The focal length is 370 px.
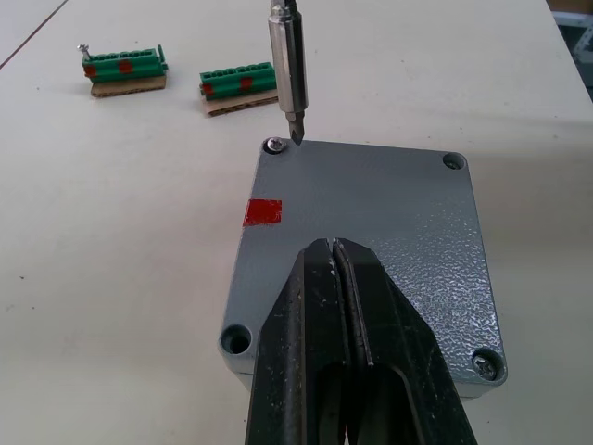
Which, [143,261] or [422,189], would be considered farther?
[143,261]

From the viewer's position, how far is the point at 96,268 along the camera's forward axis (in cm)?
15.7

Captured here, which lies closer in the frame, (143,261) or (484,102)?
(143,261)

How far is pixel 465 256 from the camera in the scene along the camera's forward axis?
0.106m

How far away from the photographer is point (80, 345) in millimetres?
139

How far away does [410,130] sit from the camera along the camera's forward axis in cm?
21.2

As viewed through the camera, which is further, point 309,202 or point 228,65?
point 228,65

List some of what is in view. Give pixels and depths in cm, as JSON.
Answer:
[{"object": "grey lid", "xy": [408, 213], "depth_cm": 11.3}, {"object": "screw", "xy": [275, 144], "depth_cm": 12.8}]

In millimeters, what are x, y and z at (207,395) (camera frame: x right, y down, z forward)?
(-32, 61, 129)

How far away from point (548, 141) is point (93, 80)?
0.276m

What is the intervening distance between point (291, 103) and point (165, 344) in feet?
0.332

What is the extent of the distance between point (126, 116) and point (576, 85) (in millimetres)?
295

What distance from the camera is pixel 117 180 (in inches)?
7.33

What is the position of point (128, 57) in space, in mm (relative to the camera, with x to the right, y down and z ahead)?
(-104, -102, 221)

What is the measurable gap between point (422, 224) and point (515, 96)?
0.182 m

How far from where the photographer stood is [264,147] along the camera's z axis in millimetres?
127

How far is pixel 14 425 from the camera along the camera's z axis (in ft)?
0.404

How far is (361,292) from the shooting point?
0.072 m
